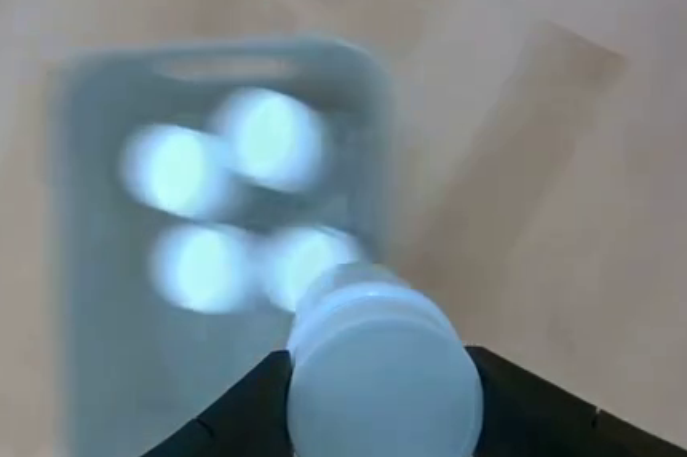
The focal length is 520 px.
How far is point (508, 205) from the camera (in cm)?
26.1
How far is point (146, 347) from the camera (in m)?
0.280
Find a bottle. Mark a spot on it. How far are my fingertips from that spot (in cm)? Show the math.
Where the fingertips would meet: pixel (373, 365), depth: about 11.0 cm
Bottle: pixel (384, 401), depth: about 8.8 cm
Forward = object depth - fingertip depth = 8.8 - 11.0 = -2.2 cm
Right of the fingertips: about 0.0 cm
Down from the fingertips: about 0.2 cm
Straight-line distance = sqrt(forward^2 + right^2 + down^2) = sqrt((-2.2)^2 + 0.0^2 + 0.2^2) = 2.2 cm
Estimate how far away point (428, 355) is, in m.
0.087
